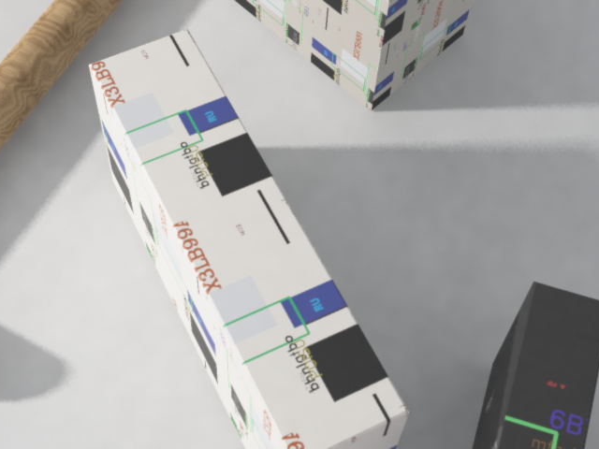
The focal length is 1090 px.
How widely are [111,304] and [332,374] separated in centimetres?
14.0

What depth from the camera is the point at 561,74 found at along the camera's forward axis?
0.539 meters

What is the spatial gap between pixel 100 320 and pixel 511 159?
8.00 inches

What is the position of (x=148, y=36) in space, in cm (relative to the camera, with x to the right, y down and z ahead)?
(-7.5, -9.3, 54.1)

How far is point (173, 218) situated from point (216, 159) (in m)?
0.029

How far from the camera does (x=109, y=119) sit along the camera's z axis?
42.9cm

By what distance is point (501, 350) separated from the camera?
44.0 cm

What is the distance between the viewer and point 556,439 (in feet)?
1.194

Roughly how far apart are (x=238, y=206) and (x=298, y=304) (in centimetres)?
4.4

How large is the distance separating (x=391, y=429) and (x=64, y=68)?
25.1 centimetres

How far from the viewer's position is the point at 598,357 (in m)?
0.379

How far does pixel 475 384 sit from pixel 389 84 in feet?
0.492

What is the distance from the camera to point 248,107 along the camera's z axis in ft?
1.712

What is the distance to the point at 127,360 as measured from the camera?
17.93 inches

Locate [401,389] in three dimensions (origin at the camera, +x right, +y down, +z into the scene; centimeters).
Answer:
(4.3, 6.9, 45.4)

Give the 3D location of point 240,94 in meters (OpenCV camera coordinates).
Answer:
(-0.029, -0.062, 0.525)

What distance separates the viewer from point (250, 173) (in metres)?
0.401

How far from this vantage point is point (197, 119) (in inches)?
16.24
